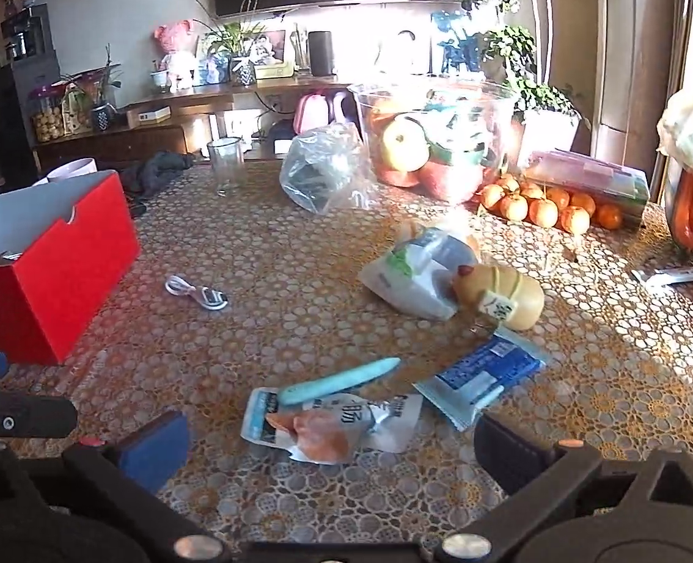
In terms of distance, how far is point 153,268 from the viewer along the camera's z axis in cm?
48.5

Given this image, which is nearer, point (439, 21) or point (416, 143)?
point (416, 143)

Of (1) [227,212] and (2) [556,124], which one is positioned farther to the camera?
(2) [556,124]

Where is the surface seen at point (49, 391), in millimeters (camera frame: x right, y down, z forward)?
(-250, 89, 317)

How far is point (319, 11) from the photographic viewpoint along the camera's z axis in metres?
1.783

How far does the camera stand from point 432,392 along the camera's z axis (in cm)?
29.4

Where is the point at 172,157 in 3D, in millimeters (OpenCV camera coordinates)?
(-304, -221, 741)

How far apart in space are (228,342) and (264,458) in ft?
0.413

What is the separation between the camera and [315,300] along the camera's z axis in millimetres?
412

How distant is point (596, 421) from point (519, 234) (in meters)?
0.283

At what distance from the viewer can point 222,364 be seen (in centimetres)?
34.3

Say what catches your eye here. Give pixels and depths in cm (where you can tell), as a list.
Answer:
- teal pen-like stick (337, 381): 30.7 cm
- red open box (19, 302): 30.4 cm
- white cable (198, 294)
- blue packet (484, 375): 29.7 cm
- snack packet (332, 424): 26.7 cm

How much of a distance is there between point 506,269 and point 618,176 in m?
0.333

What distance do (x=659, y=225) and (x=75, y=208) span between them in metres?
0.714

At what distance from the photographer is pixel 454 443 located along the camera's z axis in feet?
0.879

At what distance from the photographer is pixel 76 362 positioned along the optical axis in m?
0.348

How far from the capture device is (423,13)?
170.6 centimetres

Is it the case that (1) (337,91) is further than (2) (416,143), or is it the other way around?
(1) (337,91)
